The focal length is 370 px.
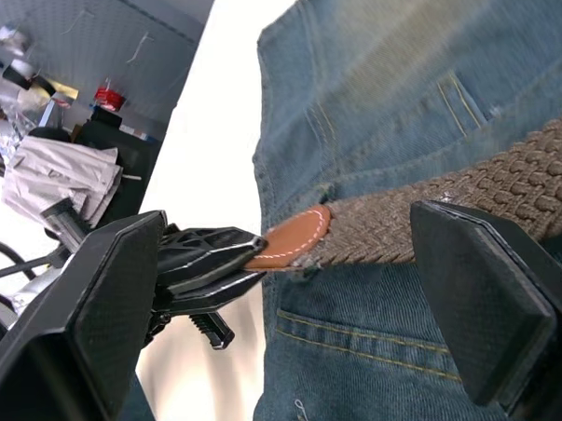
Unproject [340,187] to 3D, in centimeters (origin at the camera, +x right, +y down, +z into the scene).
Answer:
(3.4, -1.3, 21.2)

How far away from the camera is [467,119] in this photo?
6.09 inches

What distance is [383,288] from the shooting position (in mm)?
159

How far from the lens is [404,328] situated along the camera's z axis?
0.484 feet

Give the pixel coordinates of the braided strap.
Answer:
[463, 198]

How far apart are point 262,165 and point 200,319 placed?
14.6cm

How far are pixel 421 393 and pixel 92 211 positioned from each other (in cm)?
124.8

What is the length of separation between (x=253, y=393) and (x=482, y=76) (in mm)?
222

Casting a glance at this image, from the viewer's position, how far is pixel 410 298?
0.148 meters

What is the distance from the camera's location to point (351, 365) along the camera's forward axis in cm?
16.4

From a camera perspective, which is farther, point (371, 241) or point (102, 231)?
point (371, 241)

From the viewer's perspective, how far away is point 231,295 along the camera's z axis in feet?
0.510

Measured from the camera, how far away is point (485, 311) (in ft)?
0.224

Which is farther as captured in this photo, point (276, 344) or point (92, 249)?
point (276, 344)

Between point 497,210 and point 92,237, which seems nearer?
point 92,237

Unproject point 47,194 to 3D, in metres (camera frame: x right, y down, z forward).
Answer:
(-0.752, -0.052, 1.150)

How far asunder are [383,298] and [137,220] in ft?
0.362

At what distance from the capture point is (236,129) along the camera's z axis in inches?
16.62
